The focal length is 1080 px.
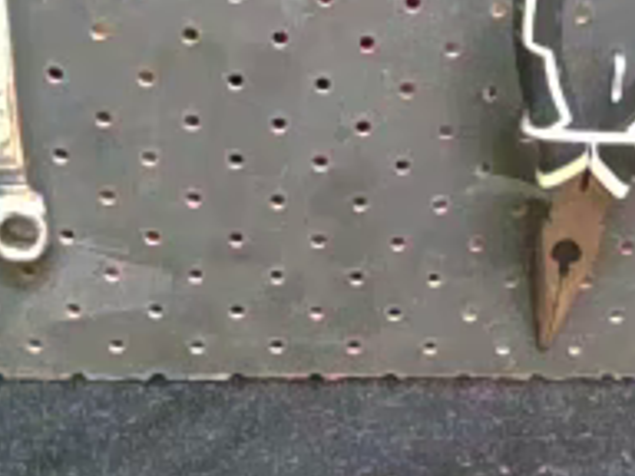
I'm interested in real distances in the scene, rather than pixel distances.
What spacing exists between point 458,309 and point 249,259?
7.2cm

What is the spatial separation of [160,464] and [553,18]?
0.178 metres

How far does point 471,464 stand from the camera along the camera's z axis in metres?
0.338

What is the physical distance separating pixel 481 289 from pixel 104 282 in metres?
0.123

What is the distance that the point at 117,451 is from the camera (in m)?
0.341

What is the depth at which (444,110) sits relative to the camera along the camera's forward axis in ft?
1.100

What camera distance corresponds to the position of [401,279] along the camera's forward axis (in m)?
0.360

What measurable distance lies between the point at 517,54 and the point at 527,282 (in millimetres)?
93

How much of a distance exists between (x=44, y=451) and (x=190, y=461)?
4.4 centimetres

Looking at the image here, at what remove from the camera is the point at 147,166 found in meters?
0.343

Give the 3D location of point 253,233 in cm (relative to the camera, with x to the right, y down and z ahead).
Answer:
(-1.9, -0.1, 35.2)

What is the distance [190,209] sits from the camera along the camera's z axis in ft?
1.144

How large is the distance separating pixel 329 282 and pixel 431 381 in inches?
2.07

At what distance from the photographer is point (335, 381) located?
37.4 centimetres

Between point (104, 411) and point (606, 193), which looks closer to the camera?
point (606, 193)

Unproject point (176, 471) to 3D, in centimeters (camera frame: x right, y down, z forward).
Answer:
(-4.1, 7.1, 33.4)

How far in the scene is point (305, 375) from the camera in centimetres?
37.3

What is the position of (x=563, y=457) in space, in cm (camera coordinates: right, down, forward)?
(8.0, 7.2, 33.9)

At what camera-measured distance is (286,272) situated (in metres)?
0.358
